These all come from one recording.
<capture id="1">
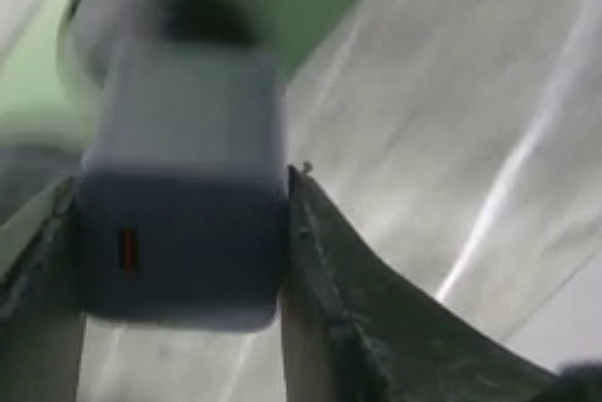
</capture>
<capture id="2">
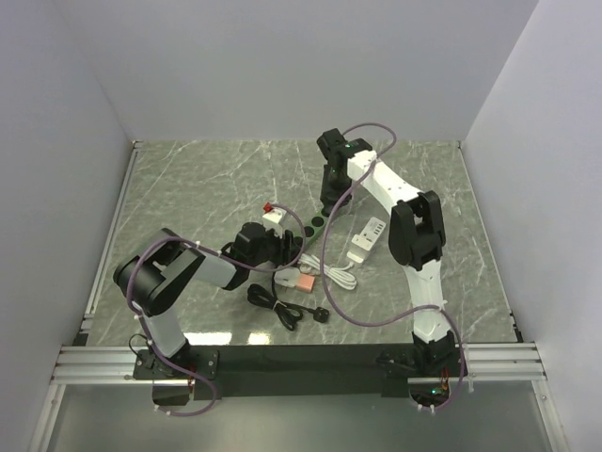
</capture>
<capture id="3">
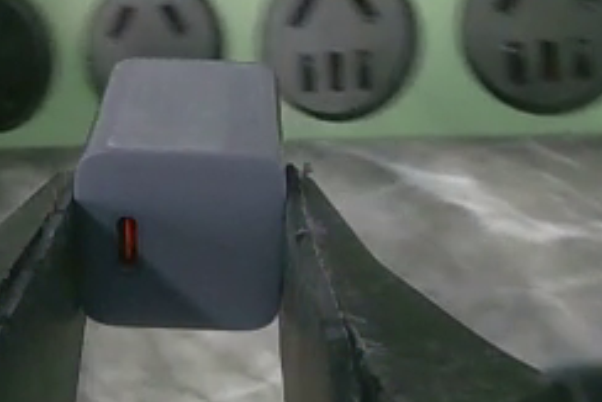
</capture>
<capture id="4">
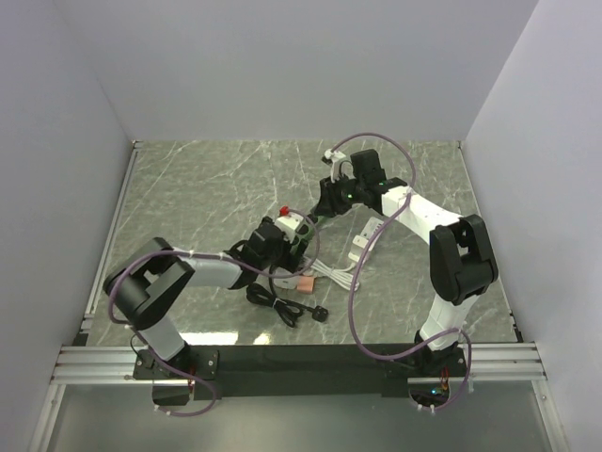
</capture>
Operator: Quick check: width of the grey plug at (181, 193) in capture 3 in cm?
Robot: The grey plug at (181, 193) in capture 3: about 2.8 cm.
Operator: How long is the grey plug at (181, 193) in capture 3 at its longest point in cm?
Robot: 4.0 cm.
